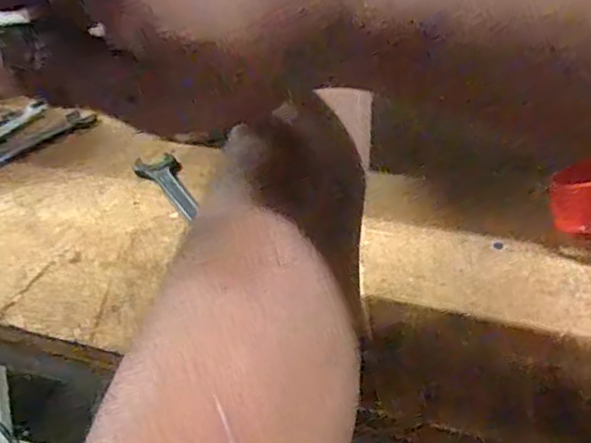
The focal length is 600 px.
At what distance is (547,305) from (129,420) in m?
0.200

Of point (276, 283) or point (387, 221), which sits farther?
point (387, 221)

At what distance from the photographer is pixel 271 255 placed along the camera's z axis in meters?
0.208

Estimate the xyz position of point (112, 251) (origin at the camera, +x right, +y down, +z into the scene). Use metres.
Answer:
(-0.099, 0.019, 0.339)

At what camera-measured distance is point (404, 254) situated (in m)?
0.318

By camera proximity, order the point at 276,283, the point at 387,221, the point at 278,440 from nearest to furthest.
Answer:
the point at 278,440 < the point at 276,283 < the point at 387,221

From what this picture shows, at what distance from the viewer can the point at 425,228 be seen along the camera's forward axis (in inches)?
13.23

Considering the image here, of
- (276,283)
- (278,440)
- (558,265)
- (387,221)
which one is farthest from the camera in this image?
(387,221)

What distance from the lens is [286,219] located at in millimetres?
218

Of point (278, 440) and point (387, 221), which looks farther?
point (387, 221)

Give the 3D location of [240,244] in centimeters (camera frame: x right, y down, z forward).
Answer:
(-1.9, 1.0, 21.1)

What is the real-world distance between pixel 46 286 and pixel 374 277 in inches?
6.62

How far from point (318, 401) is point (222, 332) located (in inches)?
1.70

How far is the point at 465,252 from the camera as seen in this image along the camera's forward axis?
316 mm

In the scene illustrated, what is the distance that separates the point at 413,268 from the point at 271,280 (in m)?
0.126

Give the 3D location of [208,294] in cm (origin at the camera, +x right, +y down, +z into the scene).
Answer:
(-2.8, 2.5, 19.8)

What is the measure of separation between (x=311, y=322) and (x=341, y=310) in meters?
0.015

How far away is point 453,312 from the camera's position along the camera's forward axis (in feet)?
0.912

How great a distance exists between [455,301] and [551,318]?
0.044 meters

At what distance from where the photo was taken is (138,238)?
346mm

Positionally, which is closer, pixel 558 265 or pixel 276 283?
pixel 276 283

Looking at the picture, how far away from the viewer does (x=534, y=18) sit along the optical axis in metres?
0.185

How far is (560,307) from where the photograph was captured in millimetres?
273
